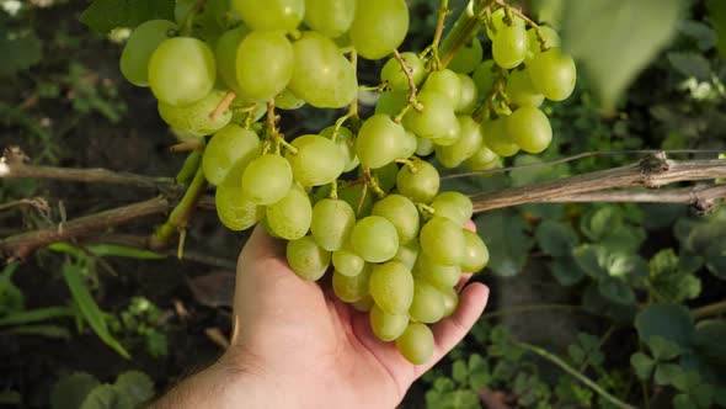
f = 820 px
Euclidean distance the green leaf @ (90, 307) to the single grape @ (196, 115): 29.0 cm.
distance pixel (278, 338) to the green grape @ (323, 73): 17.4 cm.
pixel (219, 282) observed depth: 67.6 cm.
depth reading for the green grape @ (323, 73): 27.6 cm.
farther from lens, the green leaf @ (90, 307) or the single grape @ (196, 115): The green leaf.
d_depth(pixel (160, 348), pixel (259, 285)): 23.5 cm.
